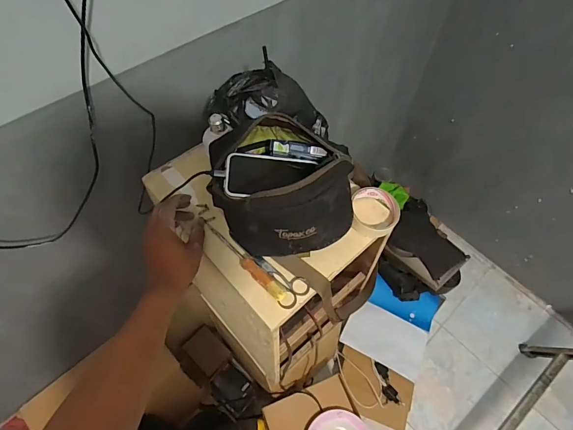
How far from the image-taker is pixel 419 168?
5.374ft

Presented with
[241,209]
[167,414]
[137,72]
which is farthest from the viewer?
[167,414]

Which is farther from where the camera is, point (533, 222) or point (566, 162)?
point (533, 222)

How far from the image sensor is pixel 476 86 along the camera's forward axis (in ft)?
4.125

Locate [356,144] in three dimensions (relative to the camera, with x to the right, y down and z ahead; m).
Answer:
(0.263, -0.265, 1.352)

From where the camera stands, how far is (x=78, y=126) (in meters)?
0.543

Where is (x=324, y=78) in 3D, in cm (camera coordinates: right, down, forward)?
(10.0, -36.2, 95.6)

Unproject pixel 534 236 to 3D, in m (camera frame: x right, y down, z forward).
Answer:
(0.978, 0.086, 1.421)

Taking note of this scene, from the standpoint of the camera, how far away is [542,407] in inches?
50.95

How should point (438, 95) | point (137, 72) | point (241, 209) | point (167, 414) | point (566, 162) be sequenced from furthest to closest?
point (438, 95)
point (566, 162)
point (167, 414)
point (137, 72)
point (241, 209)

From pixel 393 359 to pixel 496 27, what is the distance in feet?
3.770

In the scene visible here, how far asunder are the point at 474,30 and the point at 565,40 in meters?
0.267

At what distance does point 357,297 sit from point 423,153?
38.68 inches

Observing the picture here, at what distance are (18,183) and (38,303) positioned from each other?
14.19 inches

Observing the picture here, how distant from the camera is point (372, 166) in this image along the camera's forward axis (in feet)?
5.502

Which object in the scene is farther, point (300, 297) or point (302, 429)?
point (302, 429)

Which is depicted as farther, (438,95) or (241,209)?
(438,95)

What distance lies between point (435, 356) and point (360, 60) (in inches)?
44.29

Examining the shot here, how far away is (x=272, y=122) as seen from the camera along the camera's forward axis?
546 mm

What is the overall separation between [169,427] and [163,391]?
93mm

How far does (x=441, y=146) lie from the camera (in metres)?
1.496

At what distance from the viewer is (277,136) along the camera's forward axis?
57.5cm

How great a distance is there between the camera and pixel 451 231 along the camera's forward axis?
1704 mm
